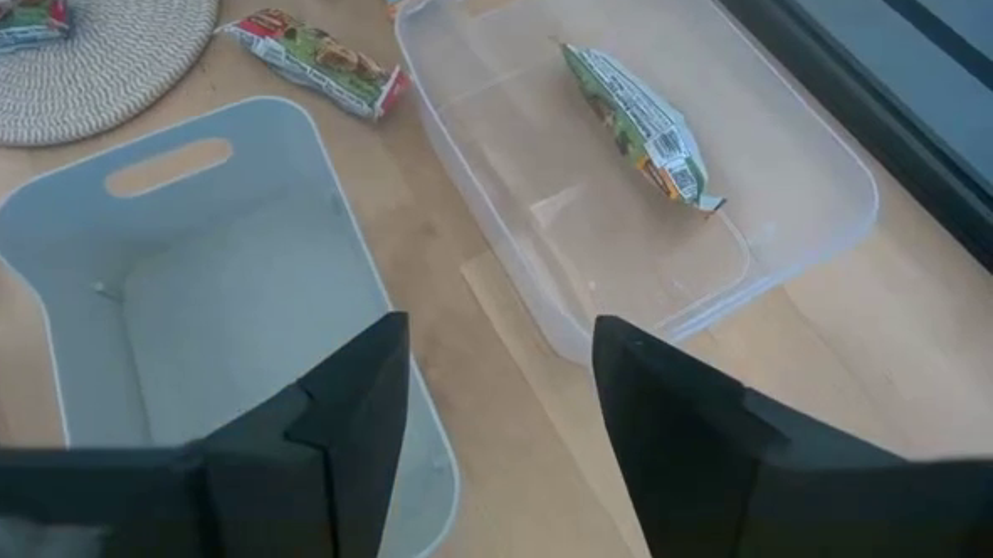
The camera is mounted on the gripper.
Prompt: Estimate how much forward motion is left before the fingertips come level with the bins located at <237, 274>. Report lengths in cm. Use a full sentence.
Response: The gripper's remaining advance to be level with the bins located at <237, 274> is 17.2 centimeters.

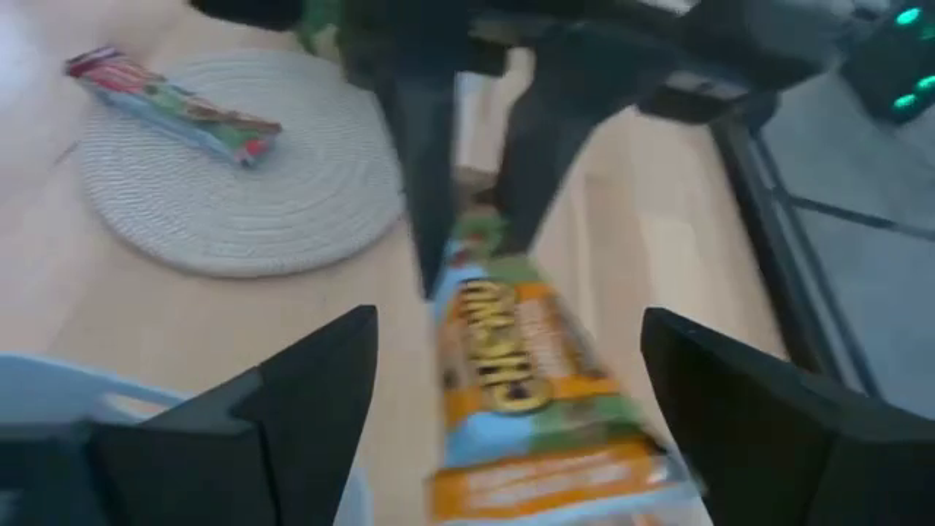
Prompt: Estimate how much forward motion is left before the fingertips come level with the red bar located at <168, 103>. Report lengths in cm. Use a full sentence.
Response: The gripper's remaining advance to be level with the red bar located at <168, 103> is 20.9 centimeters.

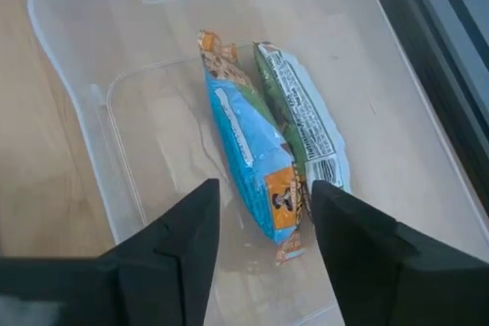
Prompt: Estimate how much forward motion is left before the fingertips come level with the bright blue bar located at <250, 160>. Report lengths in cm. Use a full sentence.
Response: The gripper's remaining advance to be level with the bright blue bar located at <250, 160> is 6.0 centimeters.

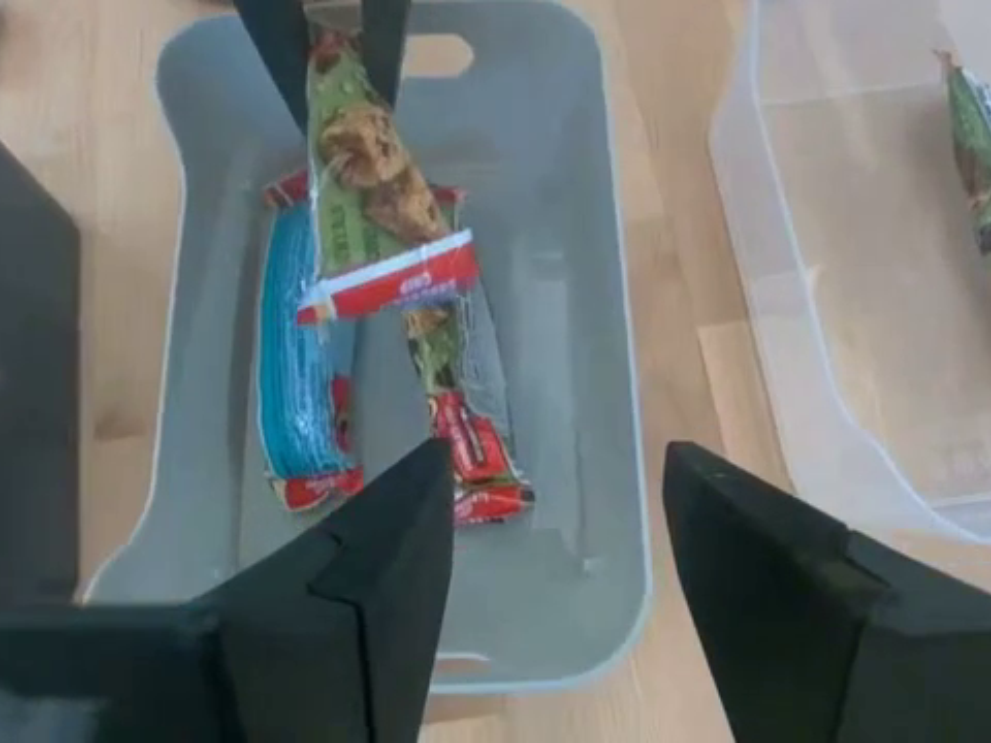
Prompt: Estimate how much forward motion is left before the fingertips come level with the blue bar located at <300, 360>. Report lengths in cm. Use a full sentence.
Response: The gripper's remaining advance to be level with the blue bar located at <300, 360> is 12.0 centimeters.

